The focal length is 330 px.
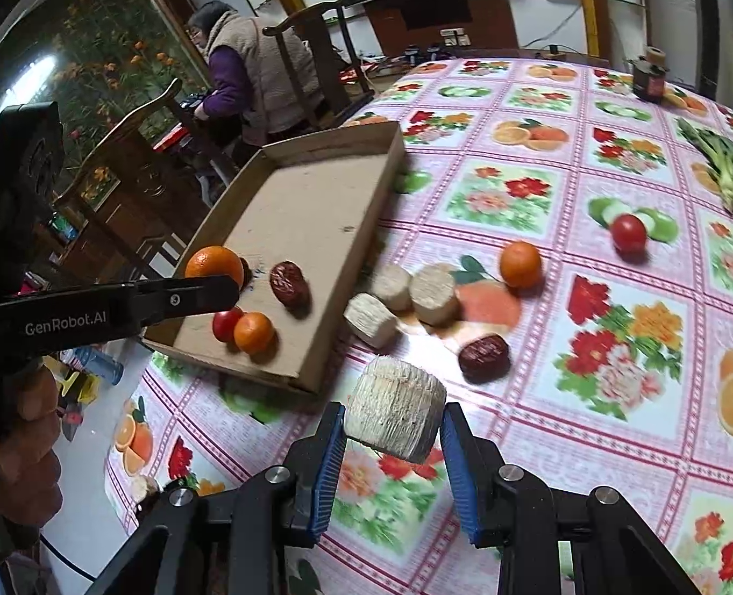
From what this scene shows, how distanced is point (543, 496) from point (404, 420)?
0.163 feet

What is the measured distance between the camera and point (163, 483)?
8.85 inches

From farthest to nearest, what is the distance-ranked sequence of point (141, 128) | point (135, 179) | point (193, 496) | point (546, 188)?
point (141, 128) → point (135, 179) → point (546, 188) → point (193, 496)

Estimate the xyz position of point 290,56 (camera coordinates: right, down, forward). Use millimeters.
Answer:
(-311, -936, 1009)

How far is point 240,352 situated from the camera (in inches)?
10.56

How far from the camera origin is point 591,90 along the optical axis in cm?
34.7

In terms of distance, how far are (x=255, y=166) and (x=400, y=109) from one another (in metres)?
0.23

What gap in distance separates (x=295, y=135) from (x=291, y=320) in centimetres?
132.1

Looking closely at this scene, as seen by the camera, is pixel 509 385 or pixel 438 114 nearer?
pixel 509 385

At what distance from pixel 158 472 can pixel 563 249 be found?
0.40m

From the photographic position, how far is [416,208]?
0.30 meters

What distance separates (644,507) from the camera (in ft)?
0.34

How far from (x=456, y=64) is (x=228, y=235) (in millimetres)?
522

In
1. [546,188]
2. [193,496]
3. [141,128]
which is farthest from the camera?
[141,128]

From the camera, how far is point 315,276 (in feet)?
0.94

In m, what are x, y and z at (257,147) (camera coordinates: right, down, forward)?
(-0.544, -0.744, 1.456)

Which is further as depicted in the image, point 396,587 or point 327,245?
point 327,245

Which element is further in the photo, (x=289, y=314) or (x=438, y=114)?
(x=438, y=114)

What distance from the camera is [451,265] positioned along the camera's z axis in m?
0.25

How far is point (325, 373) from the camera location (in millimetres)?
234

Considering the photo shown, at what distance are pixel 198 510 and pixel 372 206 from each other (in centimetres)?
25.8

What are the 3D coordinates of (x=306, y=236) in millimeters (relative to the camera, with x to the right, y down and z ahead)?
(-59, -61, 322)

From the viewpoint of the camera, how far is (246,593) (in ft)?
0.13
